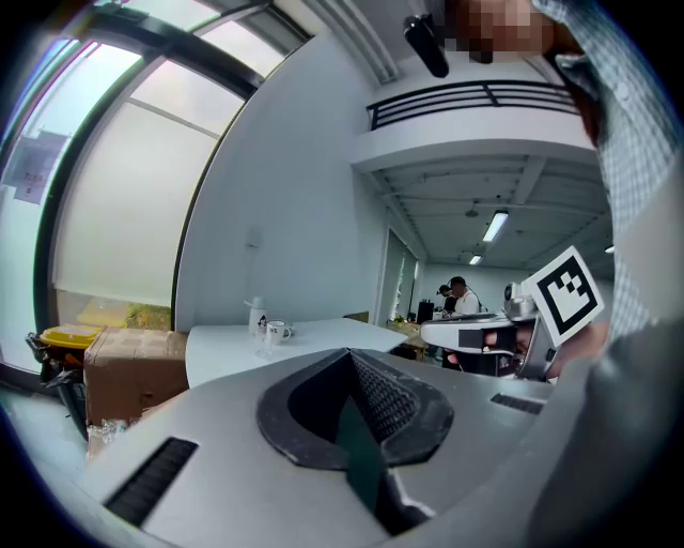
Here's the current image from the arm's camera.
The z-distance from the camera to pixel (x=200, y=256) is 0.641 m.
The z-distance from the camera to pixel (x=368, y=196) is 1.919 m.
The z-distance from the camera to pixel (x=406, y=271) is 4.209 m.
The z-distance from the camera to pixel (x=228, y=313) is 0.778 m.
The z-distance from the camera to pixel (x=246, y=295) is 0.866 m.
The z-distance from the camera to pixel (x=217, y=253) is 0.719 m.
